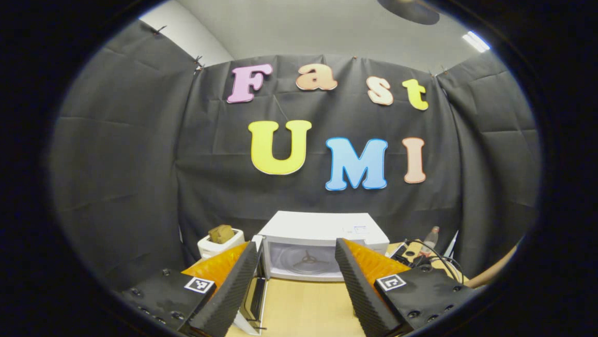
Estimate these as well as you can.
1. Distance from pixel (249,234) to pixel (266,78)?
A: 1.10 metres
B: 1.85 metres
A: 1.10 metres
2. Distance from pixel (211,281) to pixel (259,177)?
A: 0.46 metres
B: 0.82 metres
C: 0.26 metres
B: 0.82 metres
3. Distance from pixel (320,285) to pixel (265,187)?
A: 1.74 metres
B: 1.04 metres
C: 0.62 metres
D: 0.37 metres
C: 0.62 metres
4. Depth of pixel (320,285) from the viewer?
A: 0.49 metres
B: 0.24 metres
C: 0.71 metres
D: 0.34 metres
A: 0.49 metres
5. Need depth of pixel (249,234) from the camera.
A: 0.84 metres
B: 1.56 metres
A: 0.84 metres
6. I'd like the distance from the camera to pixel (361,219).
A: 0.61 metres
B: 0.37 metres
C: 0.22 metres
A: 0.61 metres
